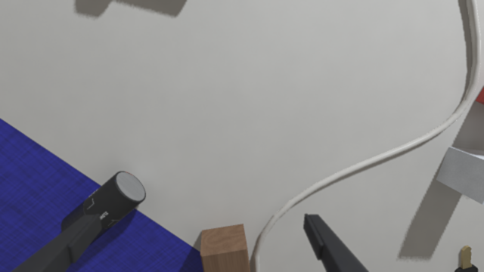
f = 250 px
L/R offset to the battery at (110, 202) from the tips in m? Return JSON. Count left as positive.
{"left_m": 0.064}
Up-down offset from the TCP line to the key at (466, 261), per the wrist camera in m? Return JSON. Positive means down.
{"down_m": 0.113}
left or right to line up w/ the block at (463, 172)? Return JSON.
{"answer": "right"}
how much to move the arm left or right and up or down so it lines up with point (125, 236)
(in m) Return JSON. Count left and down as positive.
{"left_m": 0.070, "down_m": 0.063}
